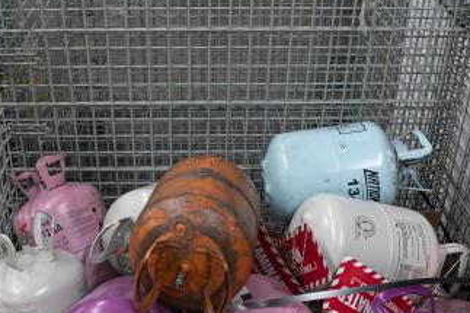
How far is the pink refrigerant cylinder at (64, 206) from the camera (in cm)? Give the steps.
Endpoints: (61, 152), (61, 249)
Real span ≈ 23.6 cm
Apparent span = 249 − 152 = 97 px
Focal length ≈ 650 px
Distance from the camera = focal length × real span ÷ apparent span = 650 × 23.6 ÷ 97 = 158.1 cm
